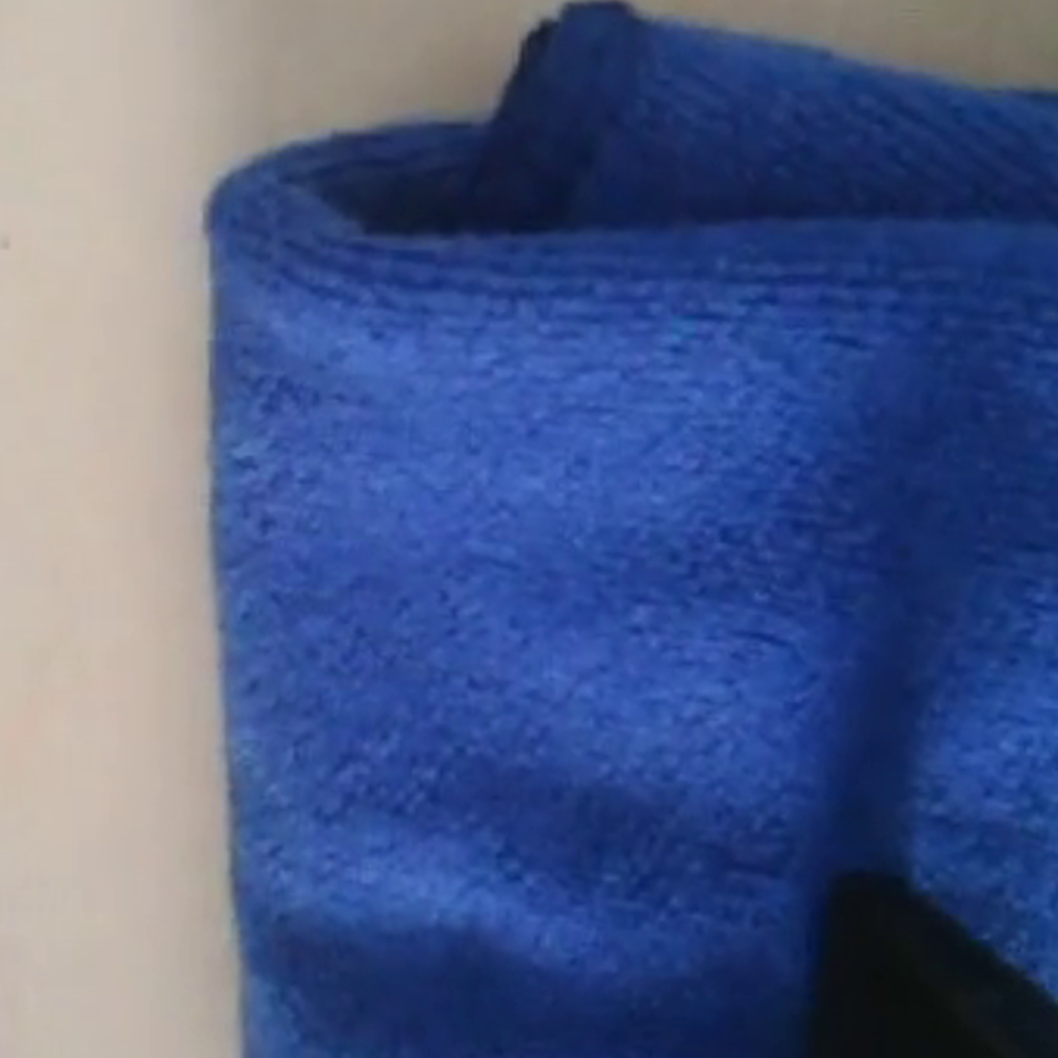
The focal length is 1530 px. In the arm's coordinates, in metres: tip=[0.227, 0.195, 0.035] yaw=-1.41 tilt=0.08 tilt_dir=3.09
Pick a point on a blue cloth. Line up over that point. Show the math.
Blue cloth: pixel (672, 638)
Spot straight below the gripper: (411, 906)
Offset right in the image ~ 0.019 m
Offset up in the image ~ 0.027 m
Image right, in the arm's axes = (cos(yaw), sin(yaw)) = (cos(-1.41), sin(-1.41)) = (0.160, -0.987)
Image up, in the arm's axes = (-sin(yaw), cos(yaw)) = (0.987, 0.160)
Move = offset right * image right + offset up * image up = 0.019 * (0.160, -0.987) + 0.027 * (0.987, 0.160) = (0.030, -0.014) m
Target = tip + move = (0.227, 0.195) + (0.030, -0.014) = (0.257, 0.181) m
Distance to move = sqrt(0.030**2 + (-0.014)**2) = 0.033 m
Lined up already (within 0.02 m)? 0.033 >= 0.02, so no
